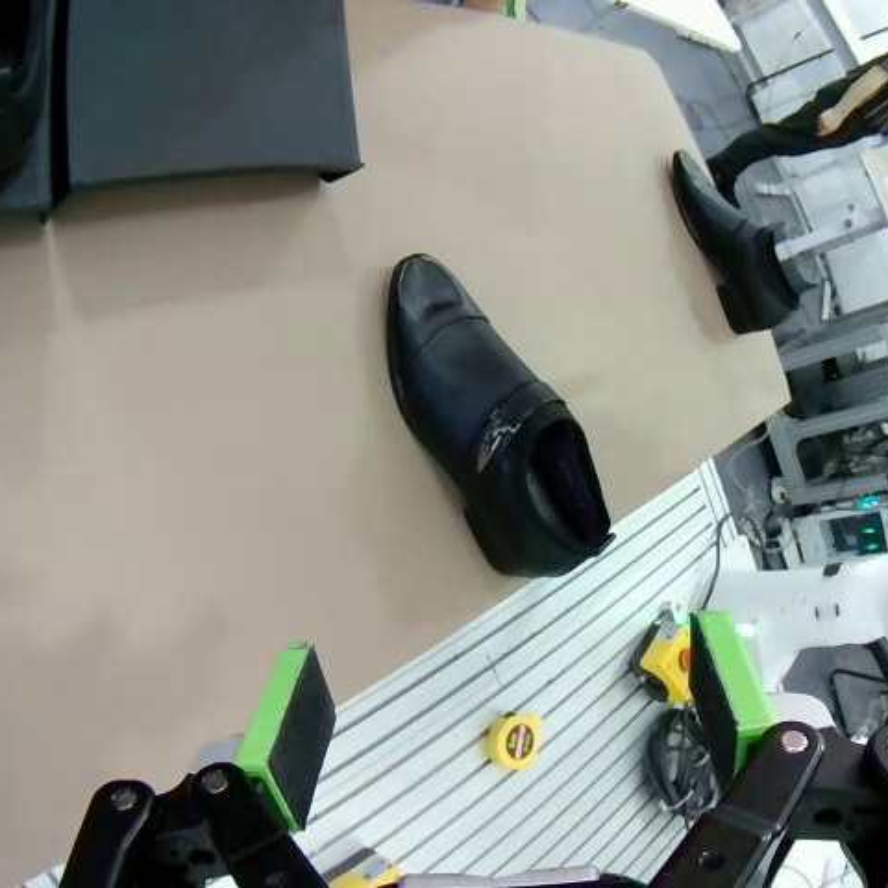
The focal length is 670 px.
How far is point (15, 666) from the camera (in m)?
0.304
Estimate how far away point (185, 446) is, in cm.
40.1
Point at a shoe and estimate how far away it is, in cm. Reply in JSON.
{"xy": [502, 433], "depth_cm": 47.4}
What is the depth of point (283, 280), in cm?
46.6
